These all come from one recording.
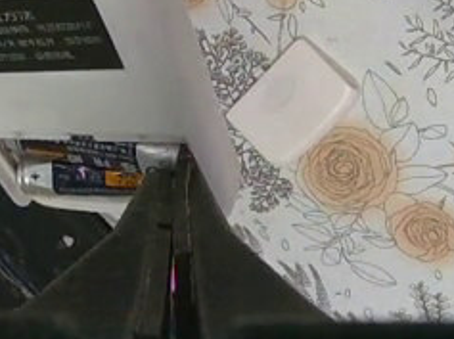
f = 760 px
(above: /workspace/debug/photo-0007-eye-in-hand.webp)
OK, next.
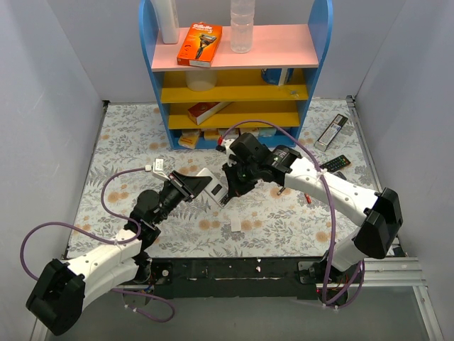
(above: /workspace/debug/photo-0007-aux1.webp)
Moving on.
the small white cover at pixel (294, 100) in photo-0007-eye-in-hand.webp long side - 2 inches
